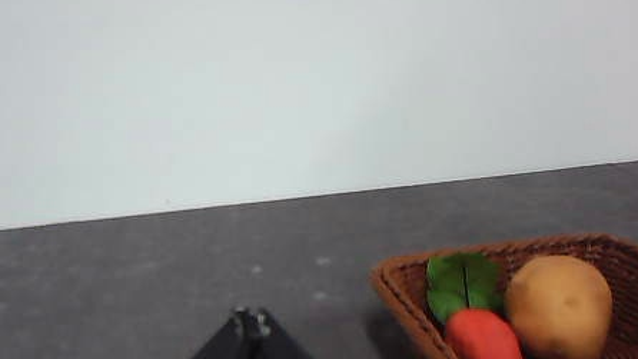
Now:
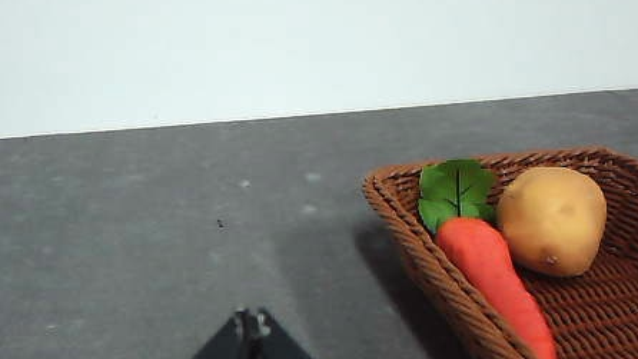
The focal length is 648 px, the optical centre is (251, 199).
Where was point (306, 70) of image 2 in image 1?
[313, 153]
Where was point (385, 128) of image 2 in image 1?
[392, 207]
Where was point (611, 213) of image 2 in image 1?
[617, 299]
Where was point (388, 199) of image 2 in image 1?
[397, 293]
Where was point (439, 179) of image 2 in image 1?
[446, 271]
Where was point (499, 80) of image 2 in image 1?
[502, 157]
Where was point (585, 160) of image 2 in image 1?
[588, 247]
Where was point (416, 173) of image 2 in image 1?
[424, 263]
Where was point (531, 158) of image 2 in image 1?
[535, 245]
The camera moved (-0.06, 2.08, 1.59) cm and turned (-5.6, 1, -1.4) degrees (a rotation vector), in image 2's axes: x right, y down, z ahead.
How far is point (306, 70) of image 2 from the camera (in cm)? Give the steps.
In image 1: (313, 153)
Lens distortion: small
Without the rotation = (313, 153) rotated by (5.6, -1, 1.4) degrees = (304, 90)
Parallax in y = 90 − 70 = 20 px
Pixels from centre = 90 − 199 = -109 px
Depth = (focal length × move down − pixels from centre × move ahead) ÷ parallax = (648 × 2.08 − (-109) × 1.59) ÷ 20 = (1347.84 − (-173.31)) ÷ 20 = 1521.15 ÷ 20 = 76.1 cm
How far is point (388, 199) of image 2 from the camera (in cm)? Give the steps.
In image 1: (397, 293)
Lens distortion: small
Without the rotation = (397, 293) rotated by (5.6, -1, 1.4) degrees = (382, 232)
Parallax in y = 232 − 199 = 33 px
Pixels from centre = 232 − 199 = 33 px
Depth = (focal length × move down − pixels from centre × move ahead) ÷ parallax = (648 × 2.08 − 33 × 1.59) ÷ 33 = (1347.84 − 52.47) ÷ 33 = 1295.37 ÷ 33 = 39.3 cm
